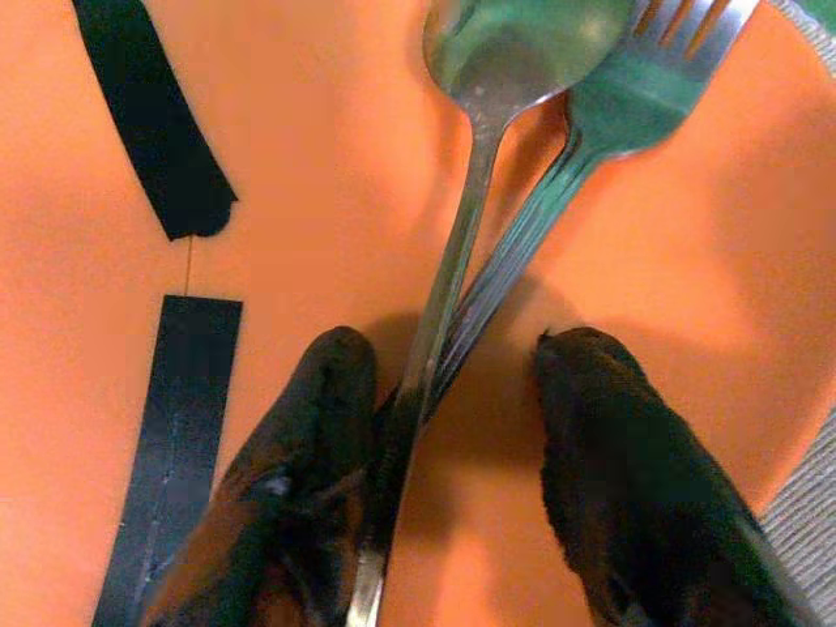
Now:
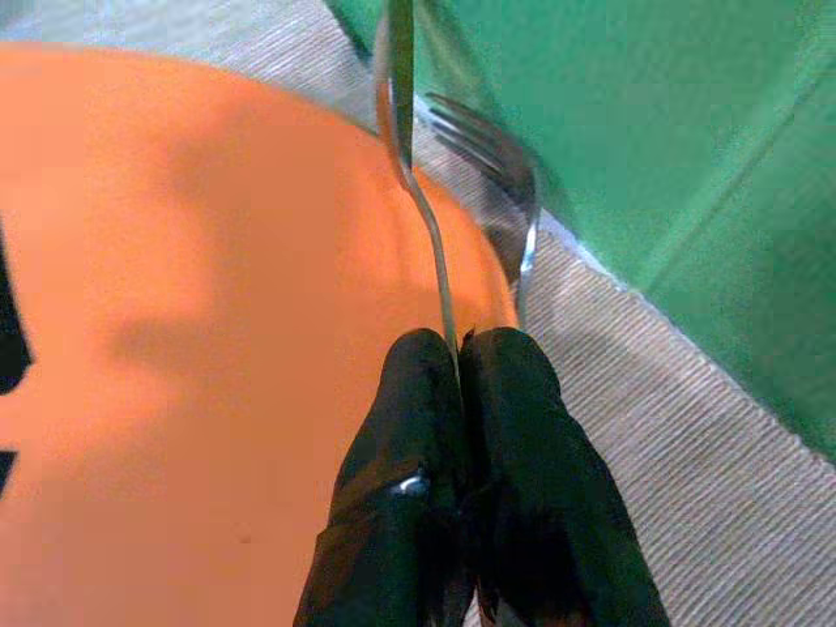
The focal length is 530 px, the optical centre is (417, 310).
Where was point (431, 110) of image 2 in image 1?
out of view
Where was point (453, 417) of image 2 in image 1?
on the gripper
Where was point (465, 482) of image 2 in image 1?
on the gripper
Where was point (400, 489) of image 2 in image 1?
moved
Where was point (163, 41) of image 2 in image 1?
out of view
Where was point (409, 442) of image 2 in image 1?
on the gripper
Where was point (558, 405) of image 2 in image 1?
on the gripper
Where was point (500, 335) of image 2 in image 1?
on the gripper
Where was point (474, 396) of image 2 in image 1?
on the gripper
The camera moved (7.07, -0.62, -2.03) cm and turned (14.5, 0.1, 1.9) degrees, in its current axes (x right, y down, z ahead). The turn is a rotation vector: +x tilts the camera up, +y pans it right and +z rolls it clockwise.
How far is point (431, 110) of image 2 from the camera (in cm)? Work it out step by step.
In image 1: out of view, so can't triangulate
Depth ≈ 15.2 cm
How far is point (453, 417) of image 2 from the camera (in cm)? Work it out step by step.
In image 1: it moves with the camera, so can't triangulate
Depth ≈ 7.2 cm
